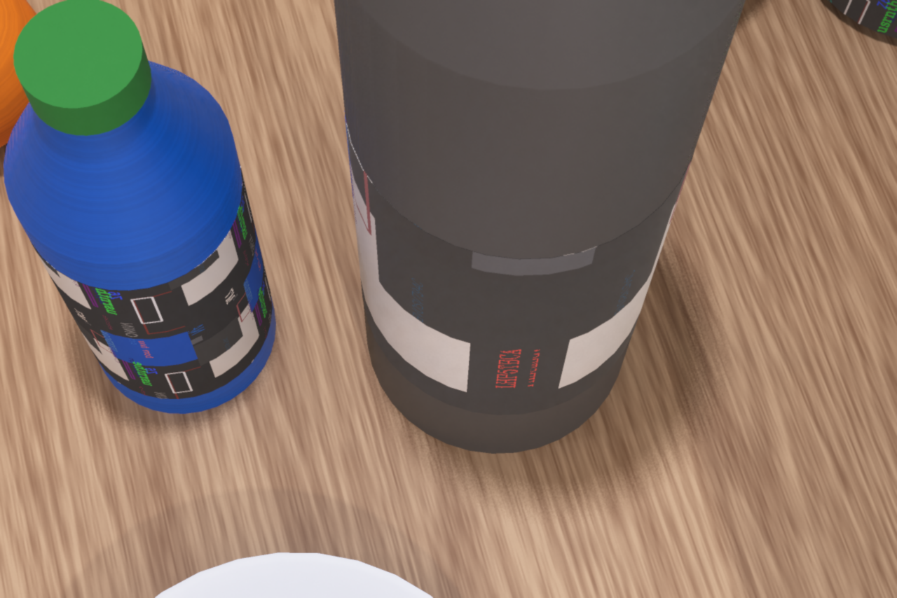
What's the camera depth reading for the bottle at x=138, y=211 (centimeters)?
38.6 centimetres

What's the camera depth reading for the spot at pixel x=329, y=364 (centimeters)?
51.4 centimetres

What's the camera depth reading for the spot at pixel x=660, y=84 (centimeters)?
29.8 centimetres

What's the camera depth reading for the spot at pixel x=345, y=578 (centimeters)?
47.0 centimetres

What's the camera depth reading for the spot at pixel x=797, y=476 (centimeters)?
50.1 centimetres

What's the camera depth reading for the spot at pixel x=492, y=58 (centimeters)?
28.5 centimetres

the depth at the spot at pixel x=483, y=555 (centimeters)?
48.9 centimetres

Checking: how far is the spot at pixel x=653, y=134 from my camera right now (centimeters)?
31.9 centimetres

